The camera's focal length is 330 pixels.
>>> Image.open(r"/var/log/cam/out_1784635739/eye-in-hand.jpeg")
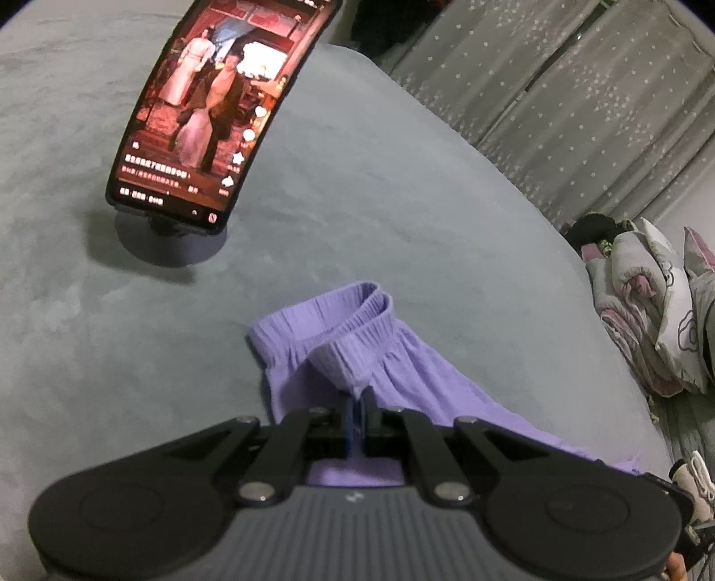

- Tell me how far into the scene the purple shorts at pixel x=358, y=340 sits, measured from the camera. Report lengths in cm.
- 17.9 centimeters
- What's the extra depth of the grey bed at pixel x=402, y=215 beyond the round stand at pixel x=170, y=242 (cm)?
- 19.8 centimeters
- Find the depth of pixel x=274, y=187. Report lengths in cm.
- 28.2 centimeters
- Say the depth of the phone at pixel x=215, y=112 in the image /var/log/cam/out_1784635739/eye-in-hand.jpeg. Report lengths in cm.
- 13.7 centimeters
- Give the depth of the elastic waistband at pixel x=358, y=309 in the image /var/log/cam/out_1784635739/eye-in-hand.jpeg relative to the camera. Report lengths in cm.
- 21.2 centimeters
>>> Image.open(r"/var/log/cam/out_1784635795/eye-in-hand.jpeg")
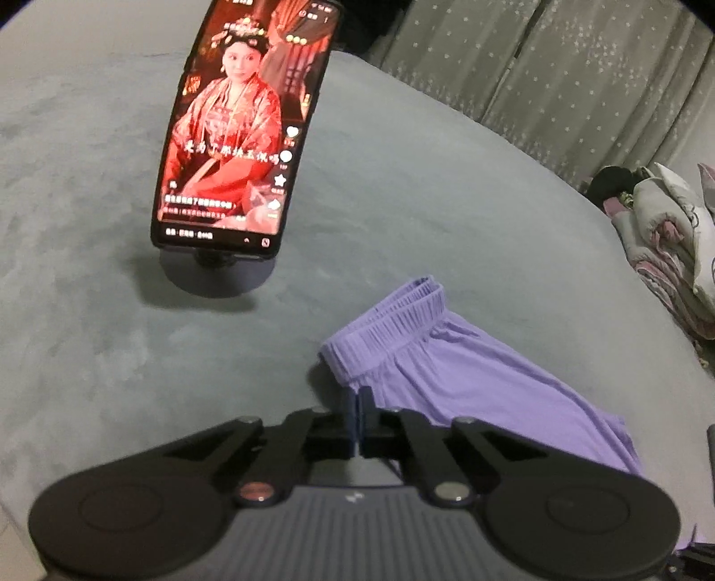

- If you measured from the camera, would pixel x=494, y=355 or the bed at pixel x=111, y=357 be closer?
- the bed at pixel x=111, y=357
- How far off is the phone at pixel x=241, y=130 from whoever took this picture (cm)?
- 14.7 centimeters
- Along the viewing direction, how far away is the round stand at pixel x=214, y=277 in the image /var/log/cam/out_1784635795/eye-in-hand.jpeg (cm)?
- 20.1 centimeters
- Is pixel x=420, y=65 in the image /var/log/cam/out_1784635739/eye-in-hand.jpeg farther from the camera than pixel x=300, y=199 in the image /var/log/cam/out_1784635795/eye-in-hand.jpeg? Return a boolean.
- true
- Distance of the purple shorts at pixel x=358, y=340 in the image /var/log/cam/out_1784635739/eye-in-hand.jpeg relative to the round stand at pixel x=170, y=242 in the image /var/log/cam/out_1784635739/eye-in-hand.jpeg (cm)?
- 13.5 centimeters
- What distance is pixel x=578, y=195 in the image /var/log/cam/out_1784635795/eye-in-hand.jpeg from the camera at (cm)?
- 106.8 centimeters
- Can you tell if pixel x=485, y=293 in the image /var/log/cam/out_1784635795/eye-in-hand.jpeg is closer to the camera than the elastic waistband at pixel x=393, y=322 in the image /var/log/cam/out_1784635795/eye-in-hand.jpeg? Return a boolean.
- false
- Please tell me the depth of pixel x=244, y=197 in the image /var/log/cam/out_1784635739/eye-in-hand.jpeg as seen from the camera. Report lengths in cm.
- 25.2 centimeters
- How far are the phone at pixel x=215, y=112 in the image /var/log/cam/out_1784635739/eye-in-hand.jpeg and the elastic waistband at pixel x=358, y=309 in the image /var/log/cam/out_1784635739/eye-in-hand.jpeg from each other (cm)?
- 14.5 centimeters
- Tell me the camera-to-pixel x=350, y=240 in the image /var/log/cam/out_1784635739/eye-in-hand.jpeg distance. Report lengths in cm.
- 29.5 centimeters
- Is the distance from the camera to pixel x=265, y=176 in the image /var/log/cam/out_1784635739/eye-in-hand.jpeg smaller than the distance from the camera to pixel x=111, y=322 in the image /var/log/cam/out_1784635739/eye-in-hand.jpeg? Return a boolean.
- false
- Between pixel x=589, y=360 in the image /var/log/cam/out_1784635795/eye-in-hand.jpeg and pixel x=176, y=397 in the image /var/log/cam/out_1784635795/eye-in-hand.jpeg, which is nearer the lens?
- pixel x=176, y=397 in the image /var/log/cam/out_1784635795/eye-in-hand.jpeg
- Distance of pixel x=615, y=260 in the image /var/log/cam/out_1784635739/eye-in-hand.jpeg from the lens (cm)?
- 89.8 centimeters
